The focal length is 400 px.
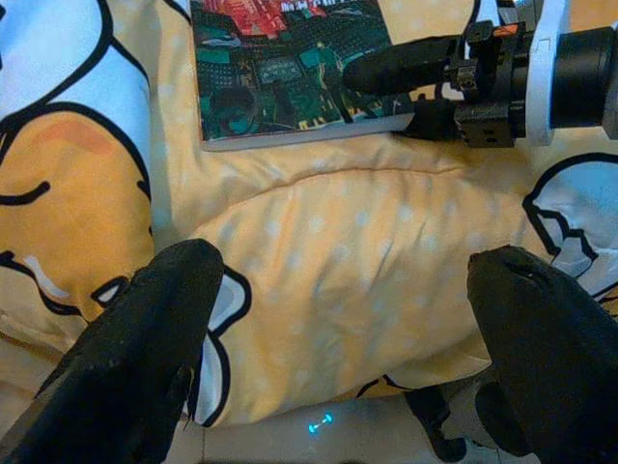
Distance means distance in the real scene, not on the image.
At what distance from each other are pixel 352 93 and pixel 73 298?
8.33 inches

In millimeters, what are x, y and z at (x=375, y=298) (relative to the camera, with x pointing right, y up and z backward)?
(41, -42, -258)

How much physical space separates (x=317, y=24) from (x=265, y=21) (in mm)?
38

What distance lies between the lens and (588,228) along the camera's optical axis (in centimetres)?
26.2

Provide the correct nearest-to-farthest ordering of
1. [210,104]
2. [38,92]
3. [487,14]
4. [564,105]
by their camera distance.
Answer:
[564,105], [38,92], [210,104], [487,14]

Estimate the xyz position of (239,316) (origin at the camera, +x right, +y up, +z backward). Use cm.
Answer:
(-4.6, -5.3, -25.1)

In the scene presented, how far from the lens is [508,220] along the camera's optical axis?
0.840 feet

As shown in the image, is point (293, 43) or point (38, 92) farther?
point (293, 43)

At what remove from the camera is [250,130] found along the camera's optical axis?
0.251 metres

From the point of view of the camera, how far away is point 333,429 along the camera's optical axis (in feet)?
2.397

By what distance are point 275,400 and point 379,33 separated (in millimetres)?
268

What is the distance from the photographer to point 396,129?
0.868 ft

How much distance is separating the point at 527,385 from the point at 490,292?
0.022 meters

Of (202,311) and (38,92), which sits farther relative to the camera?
(38,92)

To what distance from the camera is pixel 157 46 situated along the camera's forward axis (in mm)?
269

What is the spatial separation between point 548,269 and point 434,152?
0.195 metres

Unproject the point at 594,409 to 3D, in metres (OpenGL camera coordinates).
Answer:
(0.042, -0.026, -0.059)

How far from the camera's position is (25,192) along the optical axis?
21.3 cm

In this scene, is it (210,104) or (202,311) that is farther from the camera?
(210,104)

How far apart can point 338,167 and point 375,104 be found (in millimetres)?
50

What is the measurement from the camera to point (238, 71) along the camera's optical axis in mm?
268

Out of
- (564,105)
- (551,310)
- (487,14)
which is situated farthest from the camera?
(487,14)

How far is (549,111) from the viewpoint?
189mm
